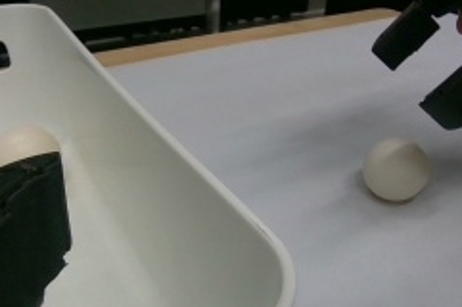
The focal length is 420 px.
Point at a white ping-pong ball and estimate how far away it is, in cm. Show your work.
Location: (395, 169)
Opposite edges: (363, 169), (430, 169)
Size in pixels = 430 − 363 = 67 px
Actual size ≈ 3.9 cm
Depth = focal length × actual size / size in pixels = 420 × 3.9 / 67 = 24.4 cm
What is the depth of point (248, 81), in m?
0.42
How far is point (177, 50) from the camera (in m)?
0.53
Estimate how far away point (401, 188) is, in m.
0.25
